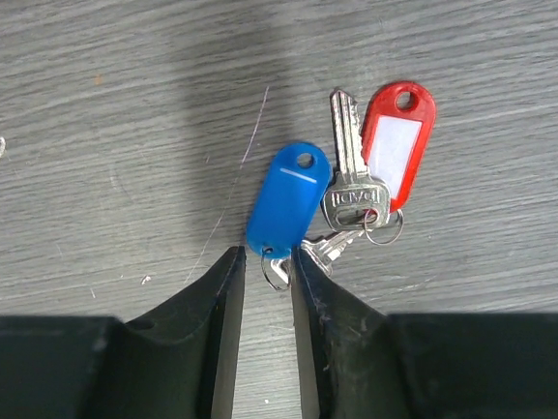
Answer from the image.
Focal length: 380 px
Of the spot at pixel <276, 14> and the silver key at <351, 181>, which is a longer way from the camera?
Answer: the silver key at <351, 181>
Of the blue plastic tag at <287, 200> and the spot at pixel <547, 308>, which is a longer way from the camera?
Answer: the spot at pixel <547, 308>
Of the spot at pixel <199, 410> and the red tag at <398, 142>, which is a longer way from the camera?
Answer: the red tag at <398, 142>
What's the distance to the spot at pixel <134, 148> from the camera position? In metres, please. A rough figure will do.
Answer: 0.13 metres
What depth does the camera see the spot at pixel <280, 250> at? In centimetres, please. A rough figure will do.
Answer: 15 centimetres
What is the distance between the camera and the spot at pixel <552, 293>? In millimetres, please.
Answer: 170 millimetres
